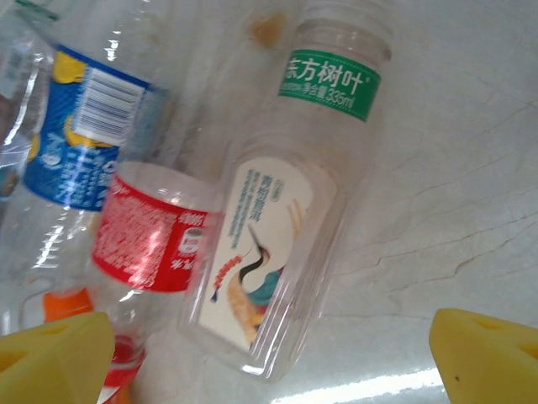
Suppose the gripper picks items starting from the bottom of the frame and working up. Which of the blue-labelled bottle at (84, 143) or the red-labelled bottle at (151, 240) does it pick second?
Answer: the blue-labelled bottle
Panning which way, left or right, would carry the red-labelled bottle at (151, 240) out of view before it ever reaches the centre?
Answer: right
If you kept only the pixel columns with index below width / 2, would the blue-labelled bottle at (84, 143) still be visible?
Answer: yes
